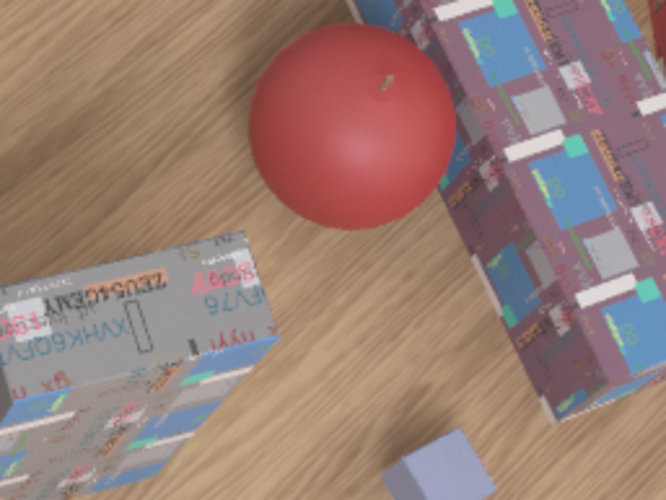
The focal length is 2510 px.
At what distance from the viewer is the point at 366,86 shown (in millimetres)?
971

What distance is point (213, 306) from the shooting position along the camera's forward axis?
2.666 feet

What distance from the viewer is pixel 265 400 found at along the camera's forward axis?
39.23 inches

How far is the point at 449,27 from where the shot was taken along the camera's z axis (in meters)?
1.01

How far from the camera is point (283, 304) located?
101.3 centimetres

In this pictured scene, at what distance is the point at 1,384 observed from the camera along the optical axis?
0.79m
